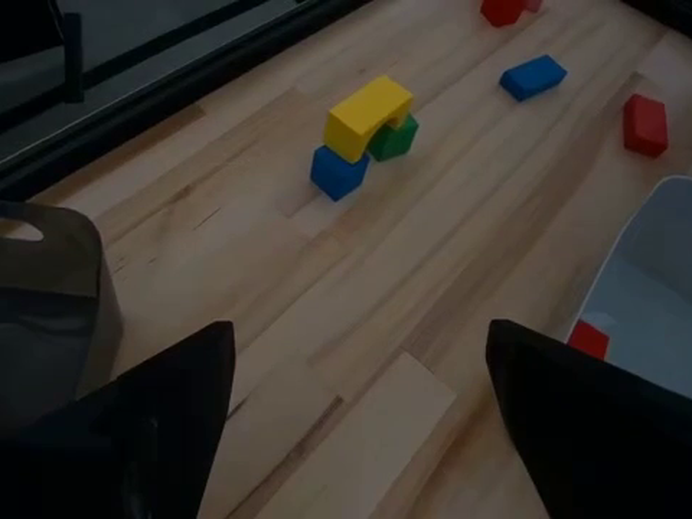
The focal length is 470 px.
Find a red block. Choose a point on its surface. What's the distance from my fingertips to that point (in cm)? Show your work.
Where the fingertips would meet: pixel (365, 345), depth ≈ 11.0 cm
Red block: pixel (643, 113), depth ≈ 42.5 cm
Ahead = object depth - fingertip depth = 42.5 - 11.0 = 31.5 cm
Right of the fingertips ≈ 28.6 cm
Down from the fingertips ≈ -15.8 cm
Straight-line distance = sqrt(ahead^2 + right^2 + down^2) = sqrt(31.5^2 + 28.6^2 + (-15.8)^2) = 45.4 cm
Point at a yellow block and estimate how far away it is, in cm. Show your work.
Pixel: (378, 107)
Opposite edges: (329, 148), (401, 88)
Size in pixels = sqrt((401 - 329)^2 + (148 - 88)^2) = 94 px
Actual size ≈ 6.7 cm
Distance from the camera = focal length * actual size / size in pixels = 470 * 6.7 / 94 = 33.5 cm
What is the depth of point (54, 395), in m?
0.255
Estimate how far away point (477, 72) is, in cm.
44.7
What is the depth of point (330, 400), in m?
0.274
